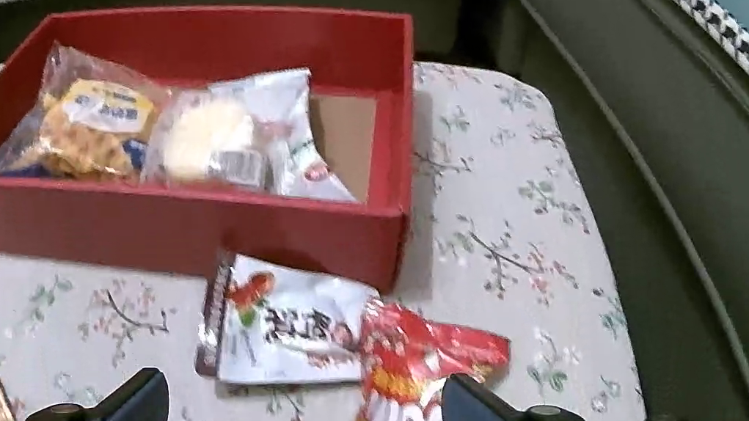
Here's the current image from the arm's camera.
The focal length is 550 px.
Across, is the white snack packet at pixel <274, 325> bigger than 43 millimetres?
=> Yep.
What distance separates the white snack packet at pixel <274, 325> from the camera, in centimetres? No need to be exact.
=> 27 centimetres.
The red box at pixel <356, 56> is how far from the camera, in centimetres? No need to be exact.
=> 38 centimetres.
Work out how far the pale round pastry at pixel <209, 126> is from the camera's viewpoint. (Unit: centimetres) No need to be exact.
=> 29 centimetres.
